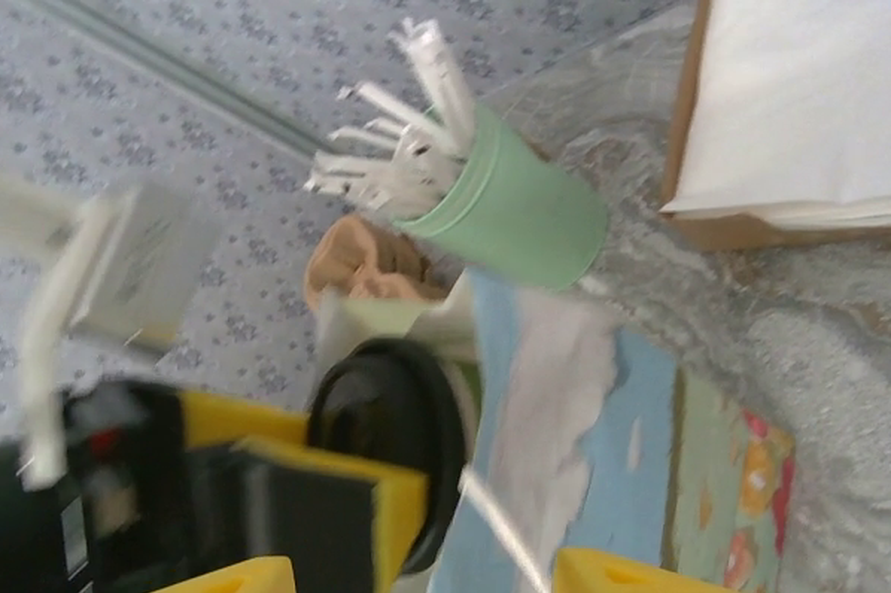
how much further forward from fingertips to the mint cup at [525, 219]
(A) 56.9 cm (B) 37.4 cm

(B)

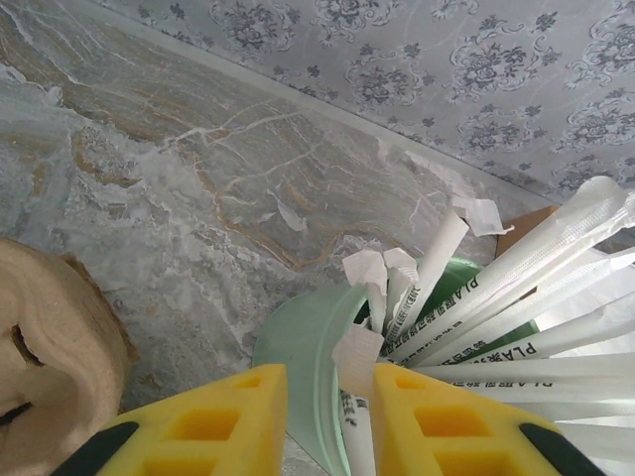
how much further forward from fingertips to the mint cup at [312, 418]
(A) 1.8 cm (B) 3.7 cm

(B)

